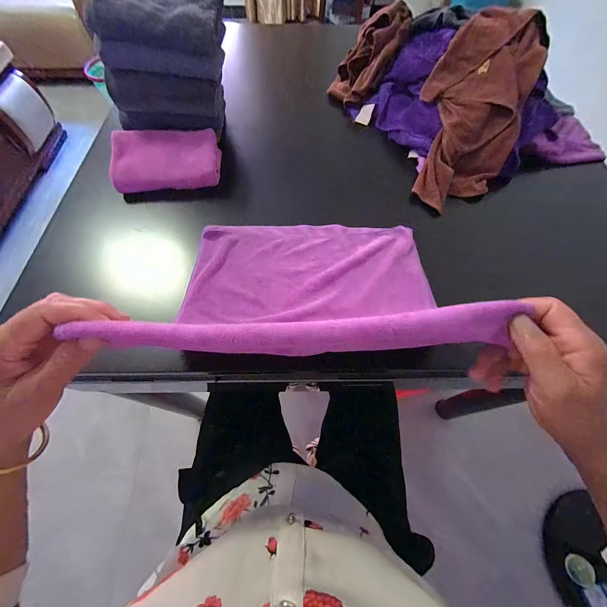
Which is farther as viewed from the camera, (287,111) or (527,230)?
(287,111)

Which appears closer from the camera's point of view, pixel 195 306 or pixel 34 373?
pixel 34 373

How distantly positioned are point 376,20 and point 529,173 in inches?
17.48

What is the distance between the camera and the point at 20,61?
175.8 cm

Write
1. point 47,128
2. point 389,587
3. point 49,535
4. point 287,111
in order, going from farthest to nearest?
point 287,111 → point 47,128 → point 49,535 → point 389,587

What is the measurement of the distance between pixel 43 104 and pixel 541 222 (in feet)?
7.33

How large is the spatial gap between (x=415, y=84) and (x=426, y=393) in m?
0.96

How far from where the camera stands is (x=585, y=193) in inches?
19.28

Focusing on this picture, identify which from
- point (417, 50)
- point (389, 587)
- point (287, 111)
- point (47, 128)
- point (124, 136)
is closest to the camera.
point (389, 587)

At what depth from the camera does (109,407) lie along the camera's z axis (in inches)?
40.32

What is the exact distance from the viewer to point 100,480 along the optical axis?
2.992ft

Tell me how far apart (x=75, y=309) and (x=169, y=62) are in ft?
1.53

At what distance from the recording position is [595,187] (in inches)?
18.98

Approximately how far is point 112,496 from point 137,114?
1110 millimetres

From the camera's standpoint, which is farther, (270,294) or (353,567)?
(270,294)

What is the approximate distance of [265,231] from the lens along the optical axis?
1.432 feet

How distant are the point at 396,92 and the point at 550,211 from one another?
388 millimetres

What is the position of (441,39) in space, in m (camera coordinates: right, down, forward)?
(0.269, -0.513, 0.528)

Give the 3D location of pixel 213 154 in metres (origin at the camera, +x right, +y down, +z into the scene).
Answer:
(-0.154, -0.255, 0.464)

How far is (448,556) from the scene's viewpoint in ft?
2.76

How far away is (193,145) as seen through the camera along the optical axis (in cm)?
45.1

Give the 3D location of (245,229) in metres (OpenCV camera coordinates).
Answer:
(-0.094, -0.119, 0.436)

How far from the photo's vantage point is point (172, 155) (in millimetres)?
447
